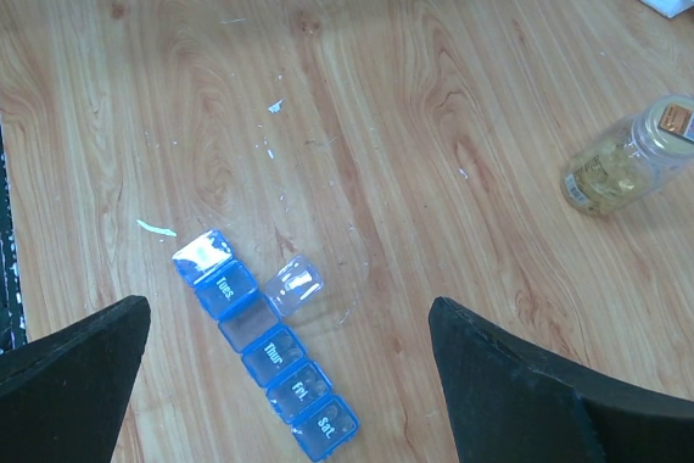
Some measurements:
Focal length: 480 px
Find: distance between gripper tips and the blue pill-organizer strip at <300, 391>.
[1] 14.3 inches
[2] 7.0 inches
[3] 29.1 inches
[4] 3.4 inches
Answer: 2
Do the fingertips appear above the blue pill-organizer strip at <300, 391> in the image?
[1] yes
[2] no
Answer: 1
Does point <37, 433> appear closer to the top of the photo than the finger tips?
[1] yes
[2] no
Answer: 2
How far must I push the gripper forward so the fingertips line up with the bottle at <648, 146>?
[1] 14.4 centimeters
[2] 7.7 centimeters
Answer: 1
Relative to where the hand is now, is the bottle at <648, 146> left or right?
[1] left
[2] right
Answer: 2
